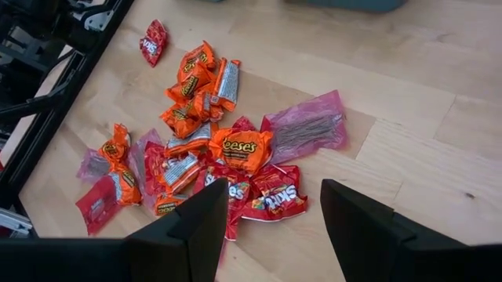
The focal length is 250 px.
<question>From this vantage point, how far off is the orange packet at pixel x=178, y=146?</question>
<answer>0.333 m.</answer>
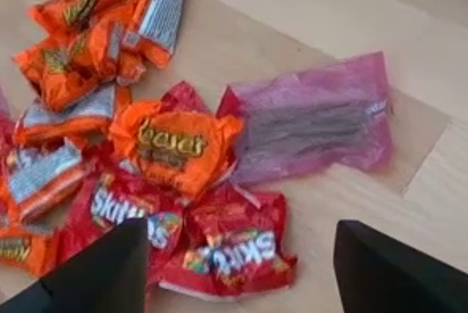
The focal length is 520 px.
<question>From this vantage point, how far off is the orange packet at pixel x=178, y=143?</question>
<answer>0.278 m.</answer>
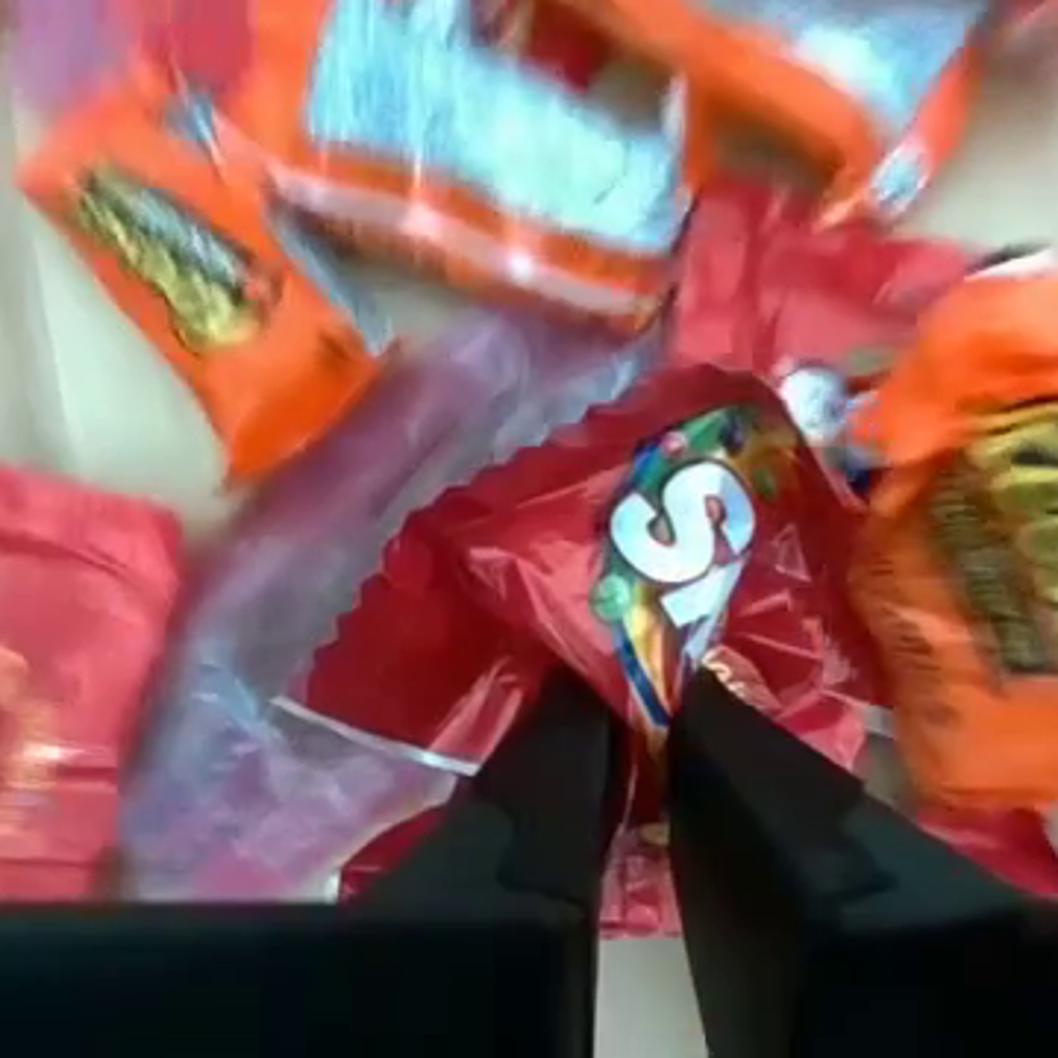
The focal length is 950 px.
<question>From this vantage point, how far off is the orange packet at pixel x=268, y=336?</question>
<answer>0.134 m.</answer>
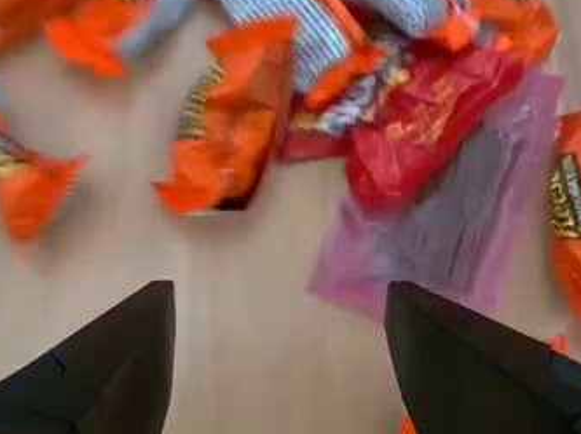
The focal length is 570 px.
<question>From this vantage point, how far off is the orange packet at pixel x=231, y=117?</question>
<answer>0.190 m.</answer>
